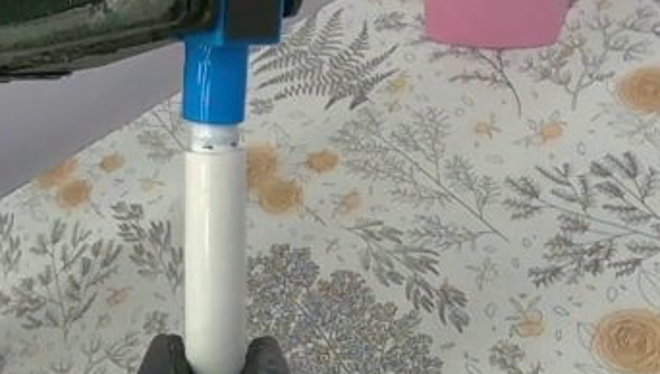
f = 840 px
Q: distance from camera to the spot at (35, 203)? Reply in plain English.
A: Around 24.9 inches.
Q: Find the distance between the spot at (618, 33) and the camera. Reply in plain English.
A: It's roughly 23.3 inches from the lens.
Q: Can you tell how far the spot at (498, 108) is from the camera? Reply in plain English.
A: Close to 22.6 inches.
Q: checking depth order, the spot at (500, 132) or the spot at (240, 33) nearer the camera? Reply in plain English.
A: Pretty sure it's the spot at (240, 33).
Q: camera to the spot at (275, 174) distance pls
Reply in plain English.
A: Somewhere near 23.1 inches.
